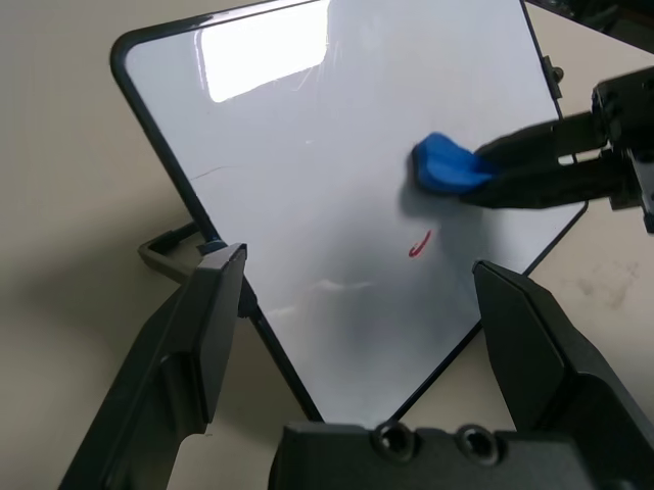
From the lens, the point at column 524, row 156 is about 21.6 cm away.
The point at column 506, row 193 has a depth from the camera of 20.6 cm.
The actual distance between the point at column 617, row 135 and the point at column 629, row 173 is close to 1.8 cm.
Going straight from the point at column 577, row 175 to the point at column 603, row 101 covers 3.8 cm.
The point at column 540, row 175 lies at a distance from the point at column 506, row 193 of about 1.8 cm.
